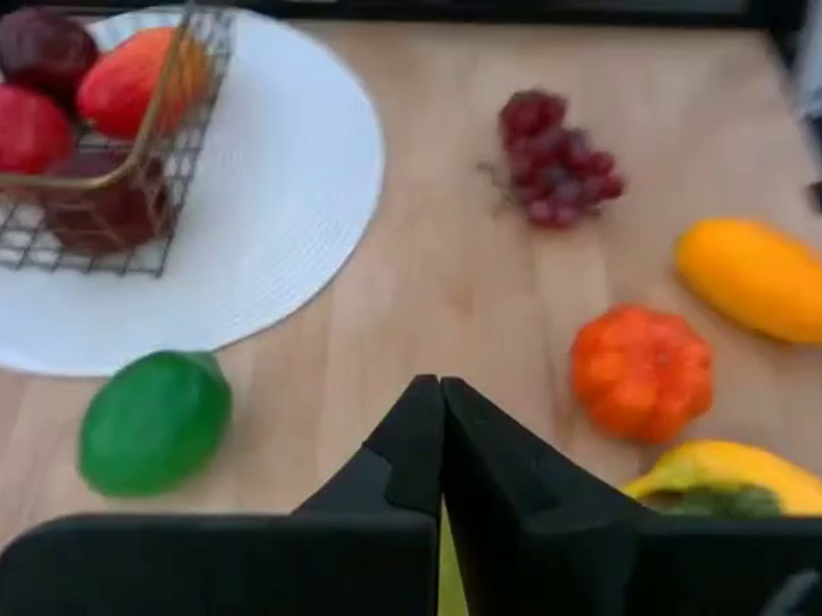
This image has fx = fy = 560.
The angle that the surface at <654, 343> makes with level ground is 4°.
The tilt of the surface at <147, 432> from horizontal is 15°.
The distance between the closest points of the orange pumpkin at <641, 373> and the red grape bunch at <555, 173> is 9.4 cm.
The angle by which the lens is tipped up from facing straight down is 29°.
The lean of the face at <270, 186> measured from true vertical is 89°.
